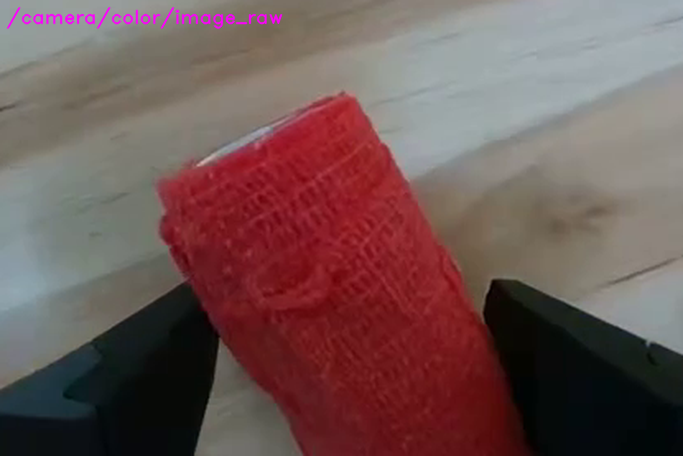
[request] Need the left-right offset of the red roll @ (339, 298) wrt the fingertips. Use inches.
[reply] 0.2 inches to the left or so.
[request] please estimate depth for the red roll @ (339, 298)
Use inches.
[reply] I'd say 3.2 inches.
